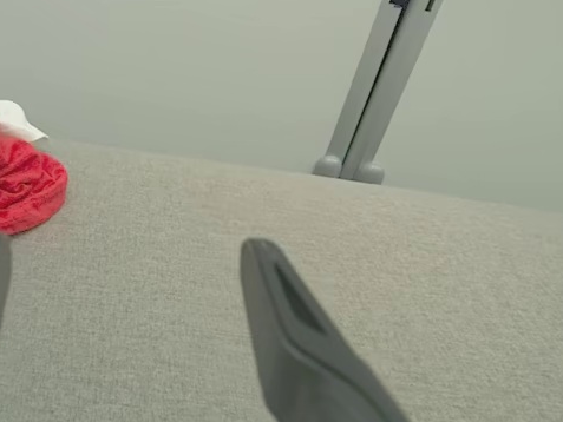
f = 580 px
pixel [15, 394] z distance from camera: 249 mm
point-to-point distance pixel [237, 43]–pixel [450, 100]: 324 mm
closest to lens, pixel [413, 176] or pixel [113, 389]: pixel [113, 389]
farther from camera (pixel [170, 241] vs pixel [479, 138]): pixel [479, 138]
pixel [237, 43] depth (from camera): 819 mm
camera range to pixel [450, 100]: 936 mm
